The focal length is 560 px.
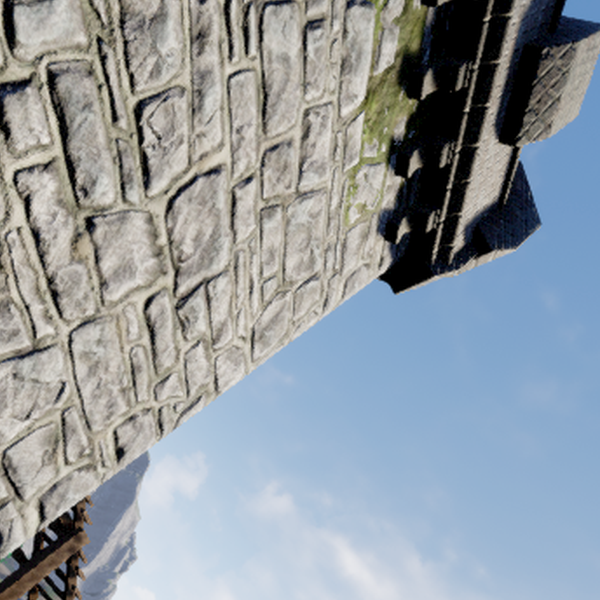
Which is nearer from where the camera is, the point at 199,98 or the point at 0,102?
the point at 0,102

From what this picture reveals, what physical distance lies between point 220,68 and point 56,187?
1.76 metres

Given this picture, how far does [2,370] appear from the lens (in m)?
4.04

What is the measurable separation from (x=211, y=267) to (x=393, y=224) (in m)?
3.57

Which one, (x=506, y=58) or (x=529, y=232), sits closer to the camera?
(x=506, y=58)

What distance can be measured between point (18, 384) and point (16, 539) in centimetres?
176

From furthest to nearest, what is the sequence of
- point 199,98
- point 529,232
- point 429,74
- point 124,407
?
1. point 529,232
2. point 429,74
3. point 124,407
4. point 199,98

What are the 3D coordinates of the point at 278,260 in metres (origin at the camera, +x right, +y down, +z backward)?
(-0.29, -0.44, -6.54)

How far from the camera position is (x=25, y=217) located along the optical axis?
12.3 feet

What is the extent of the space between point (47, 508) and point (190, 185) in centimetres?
336

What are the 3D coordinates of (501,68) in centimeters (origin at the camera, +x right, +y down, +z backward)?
(260, -304, -816)

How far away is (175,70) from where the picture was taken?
438 cm

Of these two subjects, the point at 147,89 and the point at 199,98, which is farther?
the point at 199,98

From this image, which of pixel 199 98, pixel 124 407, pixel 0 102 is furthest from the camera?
pixel 124 407

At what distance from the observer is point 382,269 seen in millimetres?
9073

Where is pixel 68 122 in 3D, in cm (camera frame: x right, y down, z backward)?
(-161, -122, -379)

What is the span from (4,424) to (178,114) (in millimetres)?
2910

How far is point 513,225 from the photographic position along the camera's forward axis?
10.6 metres

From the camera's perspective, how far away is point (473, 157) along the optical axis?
857 cm

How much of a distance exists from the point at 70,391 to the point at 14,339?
2.77 ft

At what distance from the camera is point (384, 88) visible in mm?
6928

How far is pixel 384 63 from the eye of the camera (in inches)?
265

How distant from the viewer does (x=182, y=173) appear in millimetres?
4825
